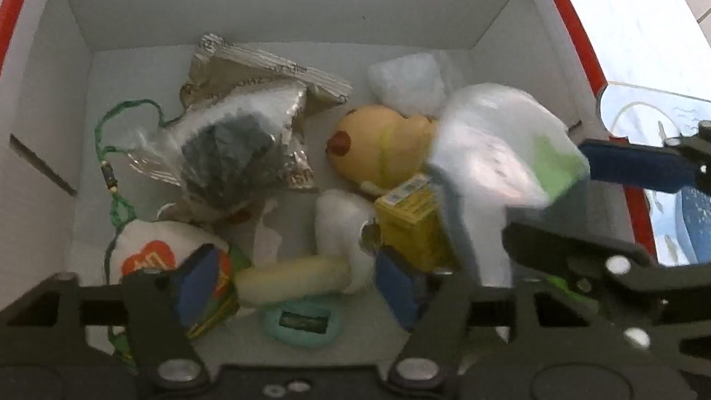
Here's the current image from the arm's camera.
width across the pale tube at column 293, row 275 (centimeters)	1.8
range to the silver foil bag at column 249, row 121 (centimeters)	16.6
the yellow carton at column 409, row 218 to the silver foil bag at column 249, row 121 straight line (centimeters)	7.8
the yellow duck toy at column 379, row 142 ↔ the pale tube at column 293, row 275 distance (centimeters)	7.5
